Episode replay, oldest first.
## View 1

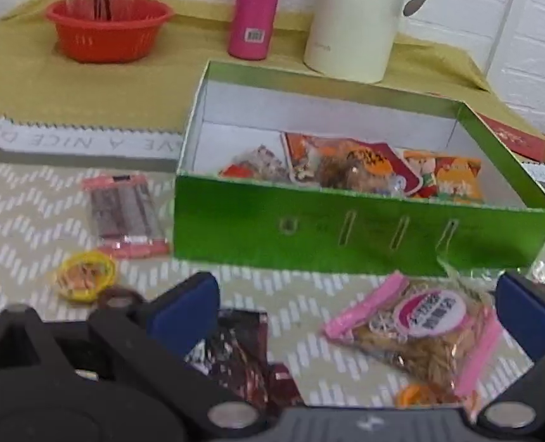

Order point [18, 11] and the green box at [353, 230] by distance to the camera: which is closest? The green box at [353, 230] is in front.
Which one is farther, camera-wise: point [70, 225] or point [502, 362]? Farther: point [70, 225]
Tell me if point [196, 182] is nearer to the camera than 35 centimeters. Yes.
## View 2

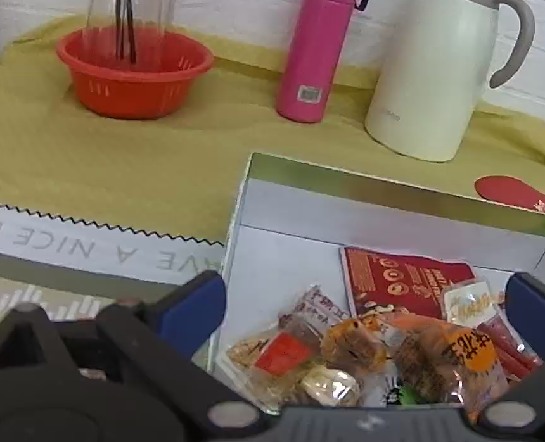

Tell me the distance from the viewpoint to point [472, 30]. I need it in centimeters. Around 48.2 centimeters.
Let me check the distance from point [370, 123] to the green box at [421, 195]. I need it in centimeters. That's roughly 26.7 centimeters.
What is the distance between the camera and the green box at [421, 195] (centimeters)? The camera is 35.4 centimeters from the green box at [421, 195].
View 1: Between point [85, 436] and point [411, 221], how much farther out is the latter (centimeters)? Something like 24.5 centimeters.
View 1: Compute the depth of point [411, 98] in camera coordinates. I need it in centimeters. Point [411, 98] sits about 46.9 centimeters away.
